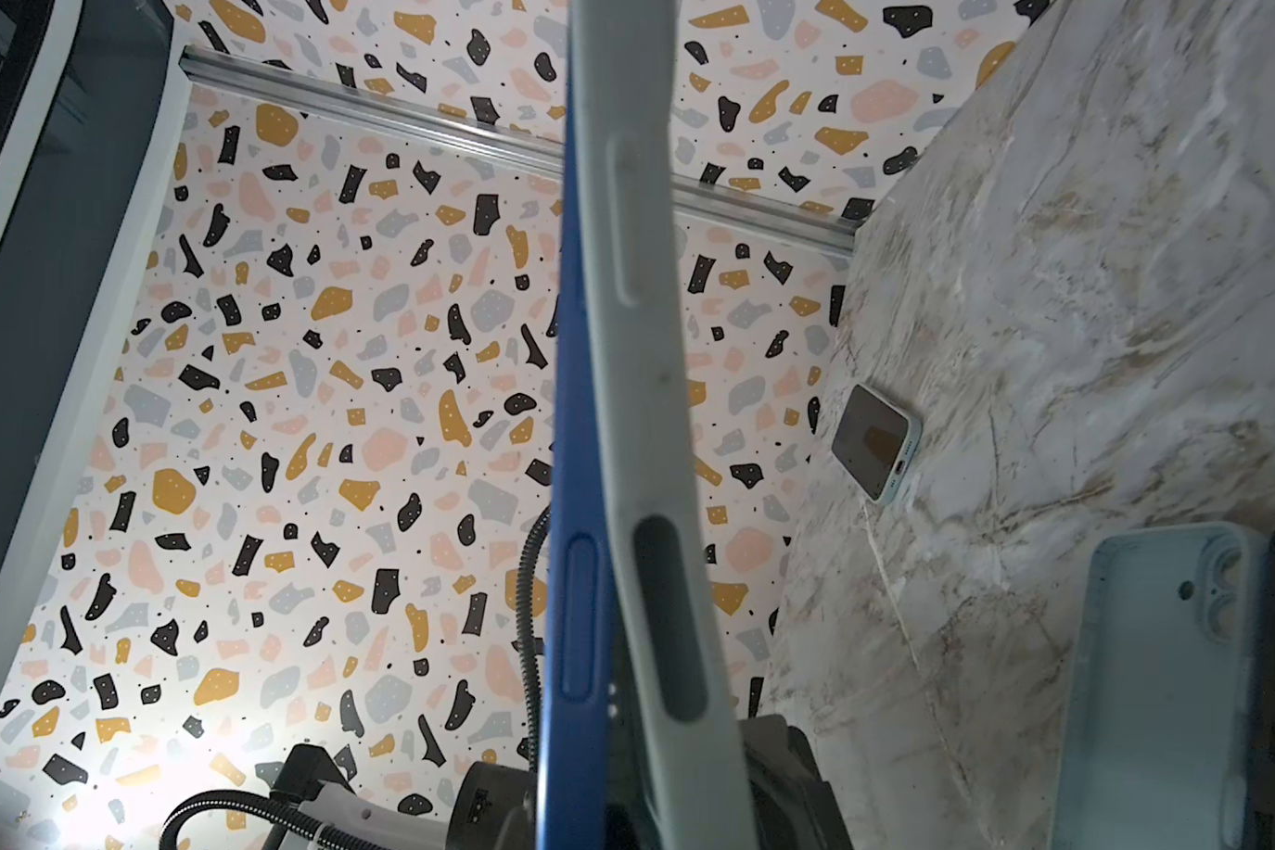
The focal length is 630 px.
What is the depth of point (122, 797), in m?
0.793
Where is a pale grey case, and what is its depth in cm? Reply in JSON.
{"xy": [639, 416], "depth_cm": 6.4}
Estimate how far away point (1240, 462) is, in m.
0.250
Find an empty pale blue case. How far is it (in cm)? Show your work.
Pixel: (1153, 733)
Edge pixels: (1064, 730), (1247, 747)
Apparent span = √((1247 − 1064)² + (747 − 730)²) = 184 px
Physical span ≈ 7.4 cm
Depth = focal length × physical span ÷ apparent span = 630 × 7.4 ÷ 184 = 25.3 cm
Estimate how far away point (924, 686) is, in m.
0.418
